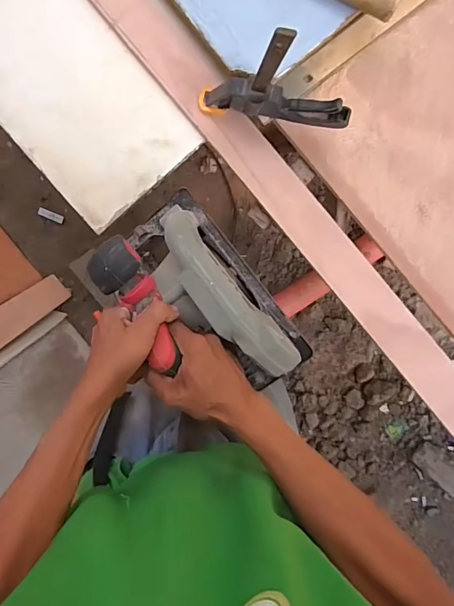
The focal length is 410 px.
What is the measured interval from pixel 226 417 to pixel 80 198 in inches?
16.39

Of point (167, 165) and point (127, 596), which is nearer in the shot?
point (127, 596)

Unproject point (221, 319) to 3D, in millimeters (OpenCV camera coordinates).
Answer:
(-9, 16, 447)

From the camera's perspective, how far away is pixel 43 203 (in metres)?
1.198

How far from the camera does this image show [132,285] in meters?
0.476

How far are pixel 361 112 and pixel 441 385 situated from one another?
0.428 meters

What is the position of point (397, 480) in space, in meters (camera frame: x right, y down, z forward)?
(0.520, 0.551, 1.404)

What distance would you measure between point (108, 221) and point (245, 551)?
48.9cm

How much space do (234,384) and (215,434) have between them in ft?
0.551

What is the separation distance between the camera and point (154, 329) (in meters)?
0.424

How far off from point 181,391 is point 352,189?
1.397 feet

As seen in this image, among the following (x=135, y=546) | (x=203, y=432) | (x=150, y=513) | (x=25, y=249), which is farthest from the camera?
(x=25, y=249)

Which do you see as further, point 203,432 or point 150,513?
point 203,432

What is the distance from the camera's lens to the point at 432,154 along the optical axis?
652mm

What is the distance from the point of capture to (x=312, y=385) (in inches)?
53.07

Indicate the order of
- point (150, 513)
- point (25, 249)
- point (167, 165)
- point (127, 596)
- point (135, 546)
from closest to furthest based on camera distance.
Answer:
point (127, 596), point (135, 546), point (150, 513), point (167, 165), point (25, 249)

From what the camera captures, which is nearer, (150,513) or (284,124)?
(150,513)

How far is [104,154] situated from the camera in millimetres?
615

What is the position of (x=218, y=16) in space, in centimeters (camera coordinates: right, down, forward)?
(-1.4, -38.2, 53.4)

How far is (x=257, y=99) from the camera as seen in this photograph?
20.15 inches

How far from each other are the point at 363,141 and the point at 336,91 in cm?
8.4

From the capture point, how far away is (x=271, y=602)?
251 mm

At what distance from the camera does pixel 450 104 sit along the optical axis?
0.643 m
